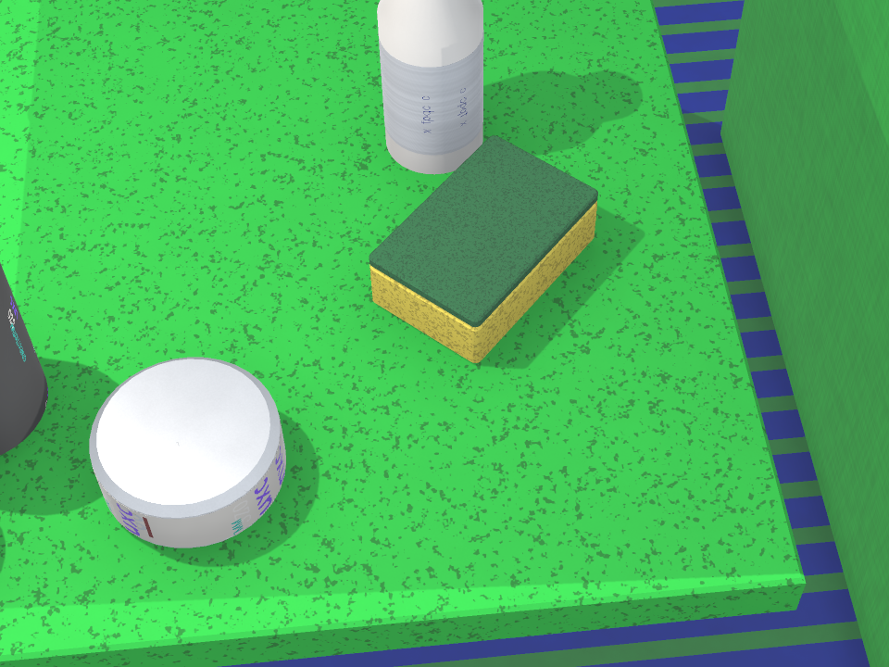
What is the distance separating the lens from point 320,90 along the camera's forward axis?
85.9 centimetres

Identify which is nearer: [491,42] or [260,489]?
[260,489]

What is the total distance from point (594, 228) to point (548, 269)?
0.041m

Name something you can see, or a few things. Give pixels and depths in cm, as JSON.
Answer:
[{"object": "sponge", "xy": [483, 247], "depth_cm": 74.3}]

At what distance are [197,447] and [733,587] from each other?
0.243 metres

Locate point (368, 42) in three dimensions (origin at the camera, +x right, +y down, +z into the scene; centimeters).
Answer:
(-4.4, -16.6, 88.1)

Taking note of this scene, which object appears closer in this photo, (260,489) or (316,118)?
(260,489)

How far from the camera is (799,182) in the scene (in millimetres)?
1488

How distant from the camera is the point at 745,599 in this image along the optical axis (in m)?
0.683

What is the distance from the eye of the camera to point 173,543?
2.236ft

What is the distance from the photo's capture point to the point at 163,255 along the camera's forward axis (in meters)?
0.790

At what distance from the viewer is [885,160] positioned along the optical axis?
48.73 inches

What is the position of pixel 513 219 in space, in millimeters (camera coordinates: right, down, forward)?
(34, -56, 753)

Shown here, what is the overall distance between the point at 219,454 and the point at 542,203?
20.5cm

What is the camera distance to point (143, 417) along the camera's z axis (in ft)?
2.261

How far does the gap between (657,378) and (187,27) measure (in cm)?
35.3

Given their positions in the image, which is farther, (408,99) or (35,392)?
(408,99)

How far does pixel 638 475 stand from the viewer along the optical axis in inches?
27.85
